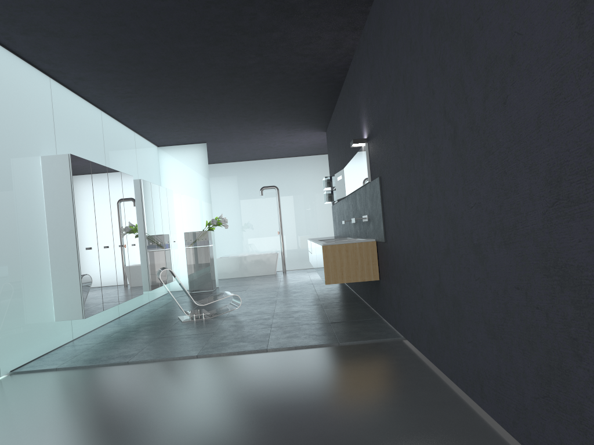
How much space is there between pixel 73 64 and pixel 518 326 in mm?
6549

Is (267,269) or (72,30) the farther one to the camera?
(267,269)

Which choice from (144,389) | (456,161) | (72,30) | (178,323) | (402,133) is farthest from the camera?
(178,323)

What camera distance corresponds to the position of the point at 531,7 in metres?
2.30

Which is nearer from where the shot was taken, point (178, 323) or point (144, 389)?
point (144, 389)

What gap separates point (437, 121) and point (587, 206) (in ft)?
6.41

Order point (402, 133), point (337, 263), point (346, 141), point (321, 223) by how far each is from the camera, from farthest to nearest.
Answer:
1. point (321, 223)
2. point (346, 141)
3. point (337, 263)
4. point (402, 133)

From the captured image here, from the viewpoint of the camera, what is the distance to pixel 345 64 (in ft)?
26.0

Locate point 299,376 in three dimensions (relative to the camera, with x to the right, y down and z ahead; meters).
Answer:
(0.02, 1.28, 4.59)

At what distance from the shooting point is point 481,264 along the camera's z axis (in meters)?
3.18

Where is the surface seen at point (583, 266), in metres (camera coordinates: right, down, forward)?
(1.15, 0.13, 2.06)

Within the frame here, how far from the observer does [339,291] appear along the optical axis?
10416mm

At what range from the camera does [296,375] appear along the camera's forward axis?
4.64 m

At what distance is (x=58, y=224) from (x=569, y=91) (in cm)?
644

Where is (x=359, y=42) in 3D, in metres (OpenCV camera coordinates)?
(0.85, -2.58, 6.93)

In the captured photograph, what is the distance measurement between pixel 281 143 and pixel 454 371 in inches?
442

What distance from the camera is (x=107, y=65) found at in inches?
280

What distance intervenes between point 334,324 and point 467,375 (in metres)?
3.33

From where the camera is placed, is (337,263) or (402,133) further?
(337,263)

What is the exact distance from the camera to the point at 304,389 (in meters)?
4.21

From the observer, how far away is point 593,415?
2087 millimetres

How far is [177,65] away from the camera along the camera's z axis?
7.32 metres

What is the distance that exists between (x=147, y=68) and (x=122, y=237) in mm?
2893
